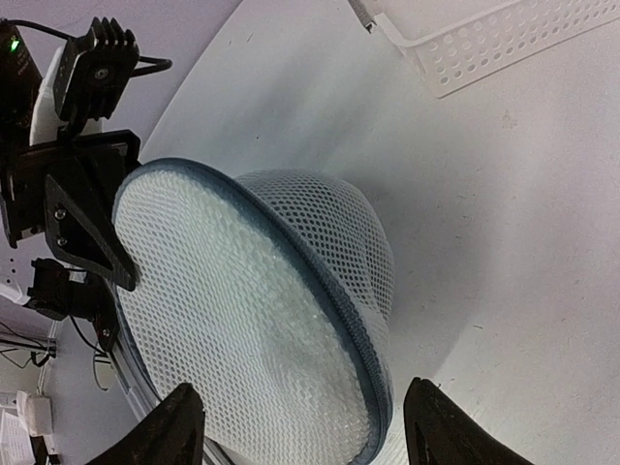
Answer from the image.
[INFO] point (x=65, y=105) camera distance: 13.3 cm
[INFO] point (x=28, y=231)/point (x=196, y=401) farther from lens: point (x=28, y=231)
[INFO] farther object (point (x=197, y=193) | point (x=514, y=198)): point (x=514, y=198)
[INFO] estimated 3D distance, point (x=196, y=401) to point (x=65, y=105): 15.4 cm
[INFO] point (x=468, y=34) depth from viewpoint: 21.7 cm
[INFO] depth at point (x=231, y=253): 11.1 cm
